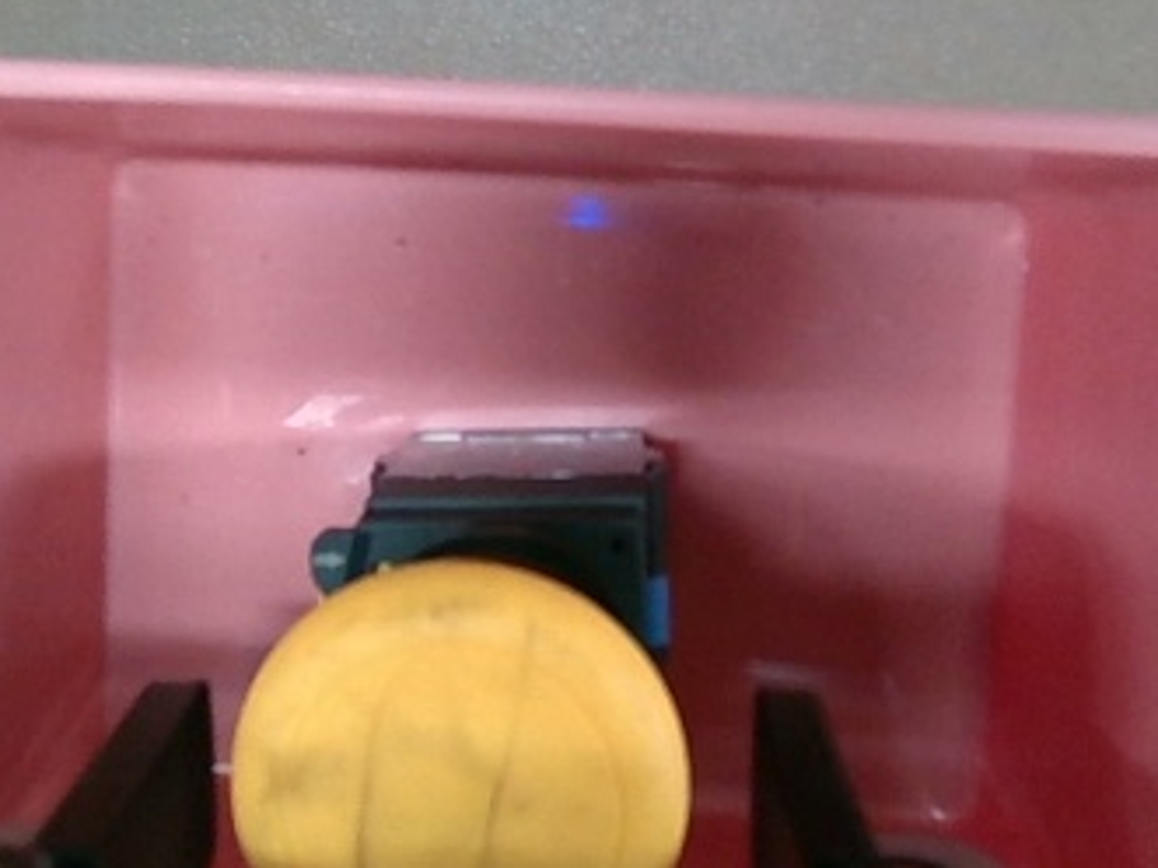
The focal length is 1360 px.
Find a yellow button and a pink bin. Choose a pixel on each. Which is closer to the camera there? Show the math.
Yellow button: at (456, 782), depth ≈ 10.9 cm
Pink bin: at (984, 379), depth ≈ 18.7 cm
Comparison: 10.9 < 18.7
Closer: yellow button
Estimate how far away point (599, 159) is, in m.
0.18
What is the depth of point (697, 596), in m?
0.19
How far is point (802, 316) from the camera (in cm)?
18.6
